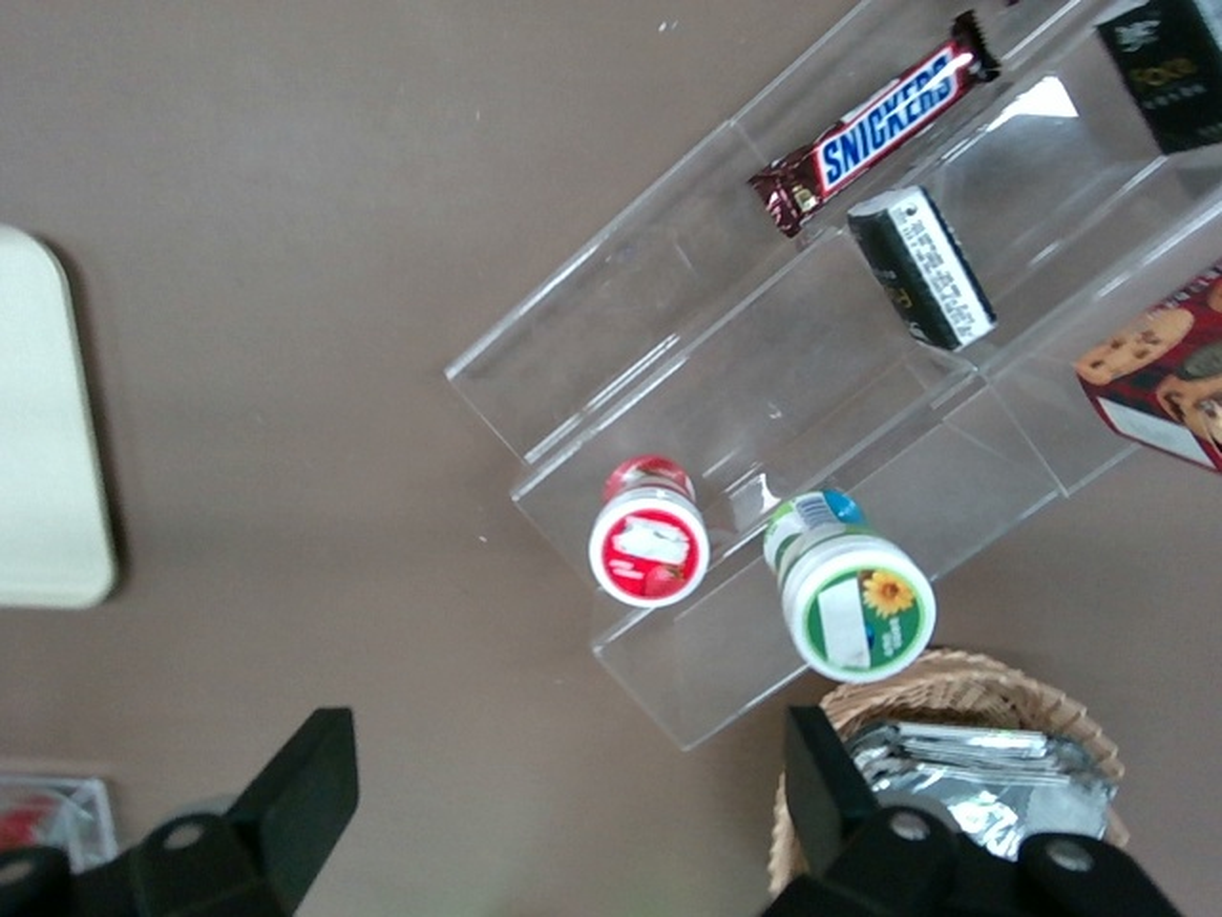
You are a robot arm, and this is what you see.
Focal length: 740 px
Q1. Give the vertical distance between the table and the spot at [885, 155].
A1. 44 millimeters

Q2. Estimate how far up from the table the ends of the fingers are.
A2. 353 millimeters

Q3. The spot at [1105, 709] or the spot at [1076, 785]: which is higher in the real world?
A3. the spot at [1076, 785]

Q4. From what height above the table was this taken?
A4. 489 millimeters

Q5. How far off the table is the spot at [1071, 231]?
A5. 20 millimeters

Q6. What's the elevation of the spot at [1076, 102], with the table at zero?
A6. 28 millimeters

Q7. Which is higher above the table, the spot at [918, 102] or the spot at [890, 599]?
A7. the spot at [890, 599]

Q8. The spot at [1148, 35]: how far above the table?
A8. 121 millimeters

